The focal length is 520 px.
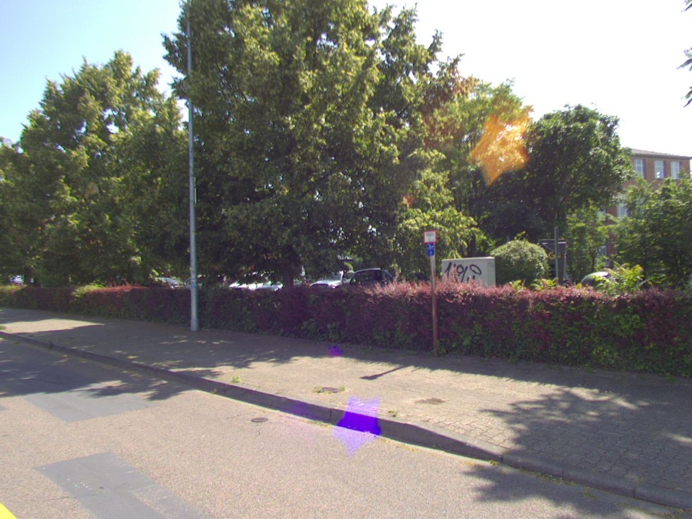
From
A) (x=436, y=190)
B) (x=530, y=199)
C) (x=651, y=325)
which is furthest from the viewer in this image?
(x=530, y=199)

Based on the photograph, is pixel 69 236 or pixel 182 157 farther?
pixel 69 236

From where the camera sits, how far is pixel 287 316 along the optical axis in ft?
35.9

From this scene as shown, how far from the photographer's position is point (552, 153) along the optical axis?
21.2 m

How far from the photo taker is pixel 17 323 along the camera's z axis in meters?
18.4

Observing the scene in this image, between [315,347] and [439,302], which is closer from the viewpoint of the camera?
[439,302]

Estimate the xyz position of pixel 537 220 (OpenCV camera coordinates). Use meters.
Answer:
(7.24, -1.45, 19.29)

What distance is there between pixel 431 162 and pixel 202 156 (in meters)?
5.71

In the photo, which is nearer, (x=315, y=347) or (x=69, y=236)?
(x=315, y=347)

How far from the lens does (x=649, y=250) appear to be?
30.7 metres

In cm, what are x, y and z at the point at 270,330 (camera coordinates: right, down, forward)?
(-166, 152, 1150)

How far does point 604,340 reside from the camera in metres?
6.75

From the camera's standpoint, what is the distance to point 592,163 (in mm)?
19712

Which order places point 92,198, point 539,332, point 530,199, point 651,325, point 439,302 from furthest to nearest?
point 92,198 > point 530,199 > point 439,302 > point 539,332 > point 651,325

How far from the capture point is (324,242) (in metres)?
12.1

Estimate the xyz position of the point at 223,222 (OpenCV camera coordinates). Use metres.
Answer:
(-3.23, -0.95, 13.85)

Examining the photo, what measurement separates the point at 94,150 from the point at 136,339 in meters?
14.3

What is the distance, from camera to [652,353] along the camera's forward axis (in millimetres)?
6400

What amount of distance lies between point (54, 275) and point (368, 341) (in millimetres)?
18423

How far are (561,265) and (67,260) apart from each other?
2025 centimetres

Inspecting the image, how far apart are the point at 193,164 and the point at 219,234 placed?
6.25 ft

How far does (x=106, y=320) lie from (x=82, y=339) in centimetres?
476

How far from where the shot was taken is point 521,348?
755cm
